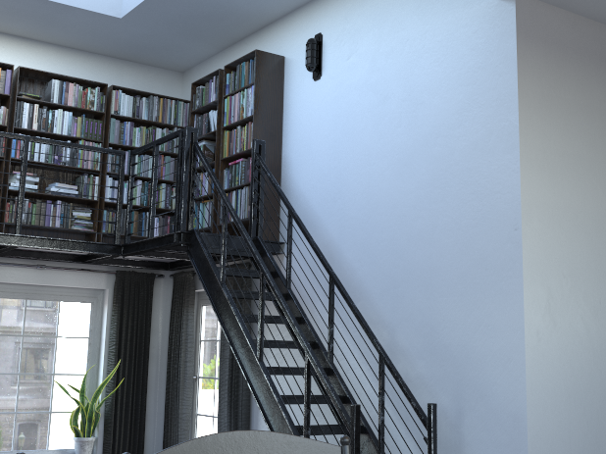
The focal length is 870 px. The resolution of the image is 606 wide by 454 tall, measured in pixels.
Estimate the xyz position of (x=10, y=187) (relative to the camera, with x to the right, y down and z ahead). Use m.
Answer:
(-2.61, -0.35, 7.75)

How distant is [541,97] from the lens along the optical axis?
208 inches

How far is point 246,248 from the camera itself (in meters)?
6.90

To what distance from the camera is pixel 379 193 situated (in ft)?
20.2

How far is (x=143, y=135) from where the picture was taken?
853 cm

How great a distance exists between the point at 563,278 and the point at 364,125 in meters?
1.94

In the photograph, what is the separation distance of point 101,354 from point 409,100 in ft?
13.6

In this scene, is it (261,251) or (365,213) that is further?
(261,251)

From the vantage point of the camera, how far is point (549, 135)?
17.3 feet

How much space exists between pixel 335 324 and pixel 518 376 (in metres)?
1.78

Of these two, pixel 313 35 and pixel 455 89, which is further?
pixel 313 35

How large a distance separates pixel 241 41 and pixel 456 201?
3.43 m

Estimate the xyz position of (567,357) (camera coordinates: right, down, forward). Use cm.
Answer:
(155, 76, 514)

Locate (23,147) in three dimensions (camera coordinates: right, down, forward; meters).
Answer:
(-2.32, -0.66, 7.19)

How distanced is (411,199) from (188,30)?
3167 millimetres

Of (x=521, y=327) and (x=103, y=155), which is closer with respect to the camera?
(x=521, y=327)

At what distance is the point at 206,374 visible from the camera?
27.3 feet

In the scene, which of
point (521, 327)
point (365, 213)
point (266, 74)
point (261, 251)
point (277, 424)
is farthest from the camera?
point (266, 74)

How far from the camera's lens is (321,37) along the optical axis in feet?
22.9

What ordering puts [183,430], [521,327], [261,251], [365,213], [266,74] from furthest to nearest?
[183,430] → [266,74] → [261,251] → [365,213] → [521,327]

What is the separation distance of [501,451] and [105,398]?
4.33 meters

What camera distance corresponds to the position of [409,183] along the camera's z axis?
233 inches

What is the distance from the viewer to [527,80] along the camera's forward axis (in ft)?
17.1
